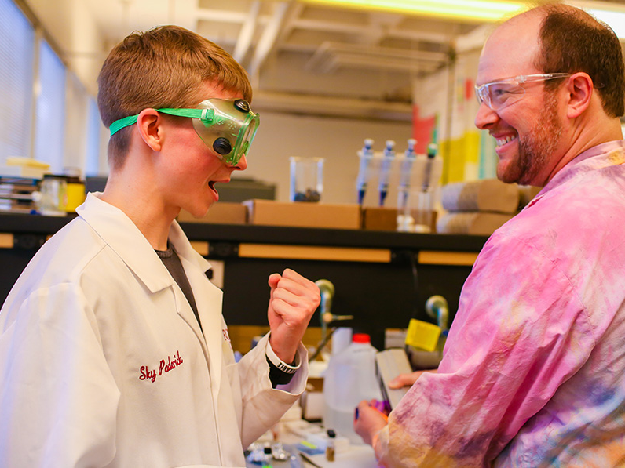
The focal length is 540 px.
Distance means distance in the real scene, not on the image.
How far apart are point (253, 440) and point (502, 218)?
4.84 ft

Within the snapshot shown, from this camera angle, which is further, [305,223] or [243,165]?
[305,223]

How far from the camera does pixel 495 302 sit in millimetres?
1109

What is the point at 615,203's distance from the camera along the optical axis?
112cm

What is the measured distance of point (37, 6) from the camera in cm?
513

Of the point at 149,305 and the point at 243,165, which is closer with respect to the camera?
the point at 149,305

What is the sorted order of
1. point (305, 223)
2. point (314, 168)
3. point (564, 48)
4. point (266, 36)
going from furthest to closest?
point (266, 36) → point (314, 168) → point (305, 223) → point (564, 48)

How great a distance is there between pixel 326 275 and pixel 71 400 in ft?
4.25

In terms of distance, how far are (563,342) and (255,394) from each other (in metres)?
0.72

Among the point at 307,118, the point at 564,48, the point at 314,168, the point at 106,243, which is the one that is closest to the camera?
the point at 106,243

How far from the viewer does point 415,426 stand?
3.94ft

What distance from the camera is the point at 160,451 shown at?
40.8 inches

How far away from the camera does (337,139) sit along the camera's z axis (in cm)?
948

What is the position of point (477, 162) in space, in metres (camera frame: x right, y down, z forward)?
(1.53, -0.66, 5.03)

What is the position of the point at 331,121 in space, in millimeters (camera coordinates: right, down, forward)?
(334, -1951, 9454)

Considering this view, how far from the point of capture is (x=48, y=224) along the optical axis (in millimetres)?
1874

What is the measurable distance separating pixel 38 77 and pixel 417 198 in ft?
15.6

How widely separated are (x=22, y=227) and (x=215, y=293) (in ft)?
3.01

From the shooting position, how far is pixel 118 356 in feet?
3.21

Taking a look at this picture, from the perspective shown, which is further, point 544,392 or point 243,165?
point 243,165

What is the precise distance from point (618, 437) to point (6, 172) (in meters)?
2.14

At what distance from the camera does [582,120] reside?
50.4 inches

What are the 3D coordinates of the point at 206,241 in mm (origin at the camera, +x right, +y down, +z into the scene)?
(-385, 29, 1983)
